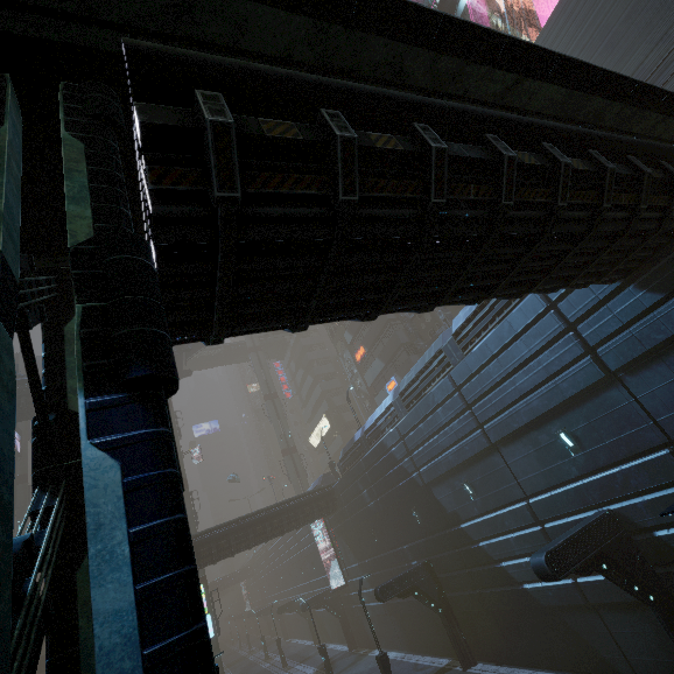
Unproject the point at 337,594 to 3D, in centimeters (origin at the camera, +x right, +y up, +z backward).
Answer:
(13, -2353, -3419)

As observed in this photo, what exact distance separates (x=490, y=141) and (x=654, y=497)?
11.6 m

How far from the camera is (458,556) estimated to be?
18.8 meters

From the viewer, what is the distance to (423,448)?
19966 mm

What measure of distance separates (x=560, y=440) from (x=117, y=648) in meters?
14.7

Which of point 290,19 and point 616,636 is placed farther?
point 616,636

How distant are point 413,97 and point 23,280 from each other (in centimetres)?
507

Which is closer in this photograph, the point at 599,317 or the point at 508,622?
the point at 599,317

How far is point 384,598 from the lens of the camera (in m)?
19.2

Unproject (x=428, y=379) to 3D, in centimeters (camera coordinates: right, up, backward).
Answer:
(484, -224, -1947)

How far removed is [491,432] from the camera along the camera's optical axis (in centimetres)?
1570

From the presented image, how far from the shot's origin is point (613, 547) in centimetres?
1100

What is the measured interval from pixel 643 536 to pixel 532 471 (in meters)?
3.77

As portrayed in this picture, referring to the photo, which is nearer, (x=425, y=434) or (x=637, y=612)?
(x=637, y=612)

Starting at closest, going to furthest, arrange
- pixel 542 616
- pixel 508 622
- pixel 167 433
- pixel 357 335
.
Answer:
1. pixel 167 433
2. pixel 542 616
3. pixel 508 622
4. pixel 357 335

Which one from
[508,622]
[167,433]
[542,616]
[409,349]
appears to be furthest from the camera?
[409,349]

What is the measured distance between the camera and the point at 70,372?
4725 millimetres

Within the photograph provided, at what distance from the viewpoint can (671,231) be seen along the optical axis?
890 cm

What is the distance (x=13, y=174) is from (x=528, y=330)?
46.8ft

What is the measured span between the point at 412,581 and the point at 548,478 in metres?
10.7

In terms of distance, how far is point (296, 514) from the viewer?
2980 centimetres

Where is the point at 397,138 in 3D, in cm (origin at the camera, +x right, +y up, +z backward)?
(76, 249, -466)

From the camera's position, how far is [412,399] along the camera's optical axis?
69.0 ft
